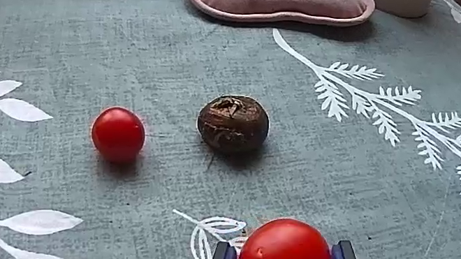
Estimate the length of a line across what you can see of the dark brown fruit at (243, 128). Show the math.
Physical size ≈ 4.1 cm
Opposite edges: (197, 128), (269, 128)
Size in the image = 269 − 197 = 72 px
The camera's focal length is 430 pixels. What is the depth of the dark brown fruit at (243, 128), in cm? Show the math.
Depth = focal length × physical size / size in the image = 430 × 4.1 / 72 = 24.5 cm
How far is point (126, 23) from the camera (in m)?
0.307
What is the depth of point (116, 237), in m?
0.194
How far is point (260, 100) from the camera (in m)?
0.288
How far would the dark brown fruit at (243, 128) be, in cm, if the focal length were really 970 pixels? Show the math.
Depth = focal length × physical size / size in the image = 970 × 4.1 / 72 = 55.2 cm
